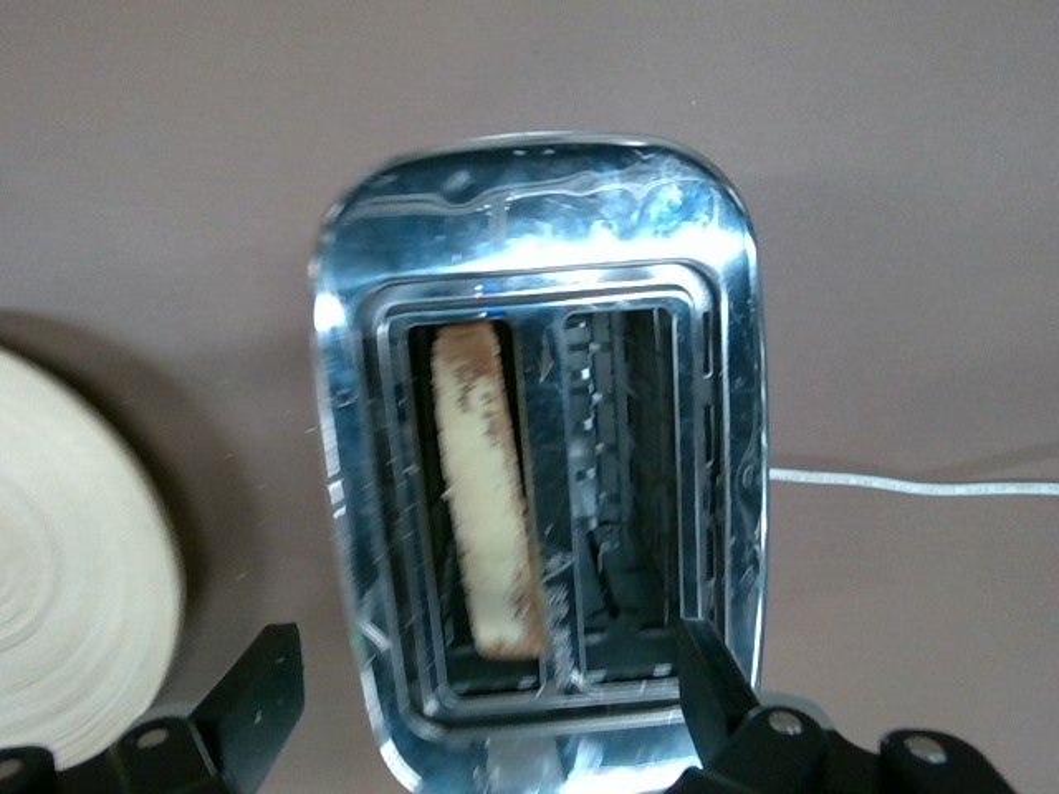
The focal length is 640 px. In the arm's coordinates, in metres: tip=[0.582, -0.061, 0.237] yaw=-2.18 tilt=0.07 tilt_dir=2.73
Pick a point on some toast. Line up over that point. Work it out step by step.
Toast: at (483, 490)
Where the gripper would land: (495, 572)
Error right in the image ≈ -0.002 m
Error up in the image ≈ 0.026 m
Image right, in the arm's axes = (cos(yaw), sin(yaw)) = (cos(-2.18), sin(-2.18)) = (-0.572, -0.820)
Image up, in the arm's axes = (-sin(yaw), cos(yaw)) = (0.820, -0.572)
Move = error right × image right + error up × image up = -0.002 × (-0.572, -0.820) + 0.026 × (0.820, -0.572) = (0.022, -0.013) m
Target = tip + move = (0.582, -0.061) + (0.022, -0.013) = (0.604, -0.074) m
Distance to move = √(0.022² + (-0.013)²) = 0.026 m
Lined up before the move (within 0.02 m)? 0.026 ≥ 0.02, so no
